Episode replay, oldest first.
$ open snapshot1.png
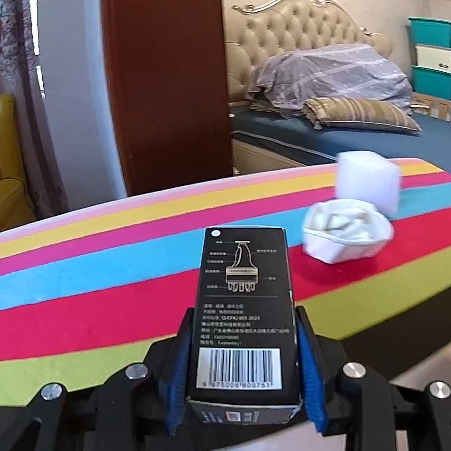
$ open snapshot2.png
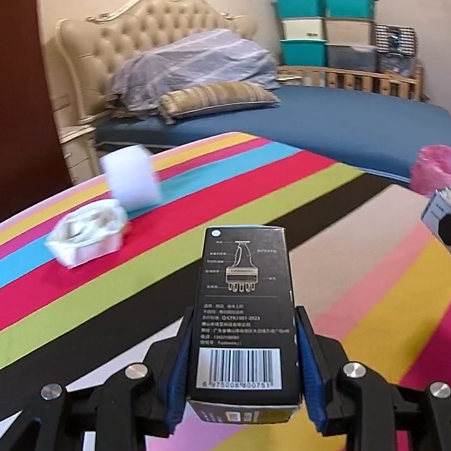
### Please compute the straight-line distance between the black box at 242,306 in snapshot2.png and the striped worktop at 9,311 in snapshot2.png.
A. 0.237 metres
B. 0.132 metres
A

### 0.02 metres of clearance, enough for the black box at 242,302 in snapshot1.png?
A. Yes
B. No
B

